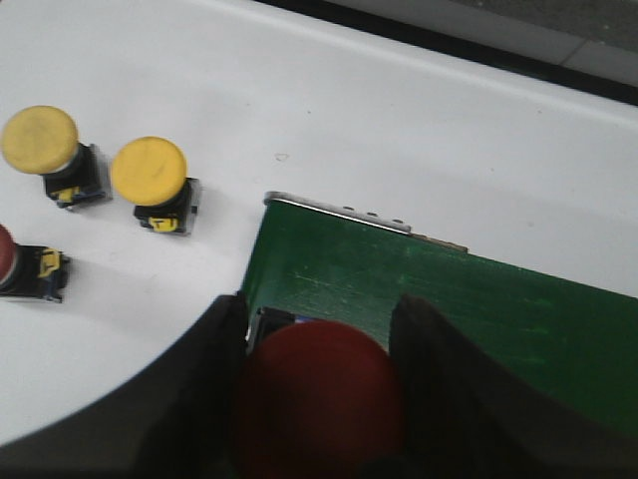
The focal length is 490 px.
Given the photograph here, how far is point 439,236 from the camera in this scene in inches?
13.20

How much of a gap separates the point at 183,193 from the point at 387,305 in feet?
0.446

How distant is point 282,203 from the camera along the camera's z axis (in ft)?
0.856

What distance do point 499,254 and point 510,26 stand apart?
0.514 ft

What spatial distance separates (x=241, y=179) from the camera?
335 millimetres

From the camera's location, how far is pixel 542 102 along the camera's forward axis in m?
0.370

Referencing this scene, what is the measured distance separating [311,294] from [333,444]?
0.153 meters

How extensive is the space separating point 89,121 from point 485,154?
11.00 inches

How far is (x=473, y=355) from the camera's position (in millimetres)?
94

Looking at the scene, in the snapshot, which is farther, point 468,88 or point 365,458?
point 468,88

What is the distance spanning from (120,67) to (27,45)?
6.7cm

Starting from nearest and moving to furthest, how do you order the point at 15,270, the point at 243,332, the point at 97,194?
the point at 243,332, the point at 15,270, the point at 97,194

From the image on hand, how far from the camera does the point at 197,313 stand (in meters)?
0.309

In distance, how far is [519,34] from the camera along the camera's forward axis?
1.132 ft

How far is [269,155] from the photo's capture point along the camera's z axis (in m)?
0.342

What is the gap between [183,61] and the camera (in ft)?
1.170

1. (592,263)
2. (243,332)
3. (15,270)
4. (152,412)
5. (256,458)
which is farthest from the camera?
(592,263)

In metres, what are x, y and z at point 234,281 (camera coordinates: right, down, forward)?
(-0.055, 0.042, 0.316)

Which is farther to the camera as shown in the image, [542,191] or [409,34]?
[409,34]

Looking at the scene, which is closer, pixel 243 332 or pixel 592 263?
pixel 243 332

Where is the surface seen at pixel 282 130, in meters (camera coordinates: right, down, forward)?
(-0.026, -0.062, 0.347)

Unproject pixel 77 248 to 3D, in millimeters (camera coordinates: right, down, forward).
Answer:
(-155, 20, 314)

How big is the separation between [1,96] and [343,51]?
9.52 inches
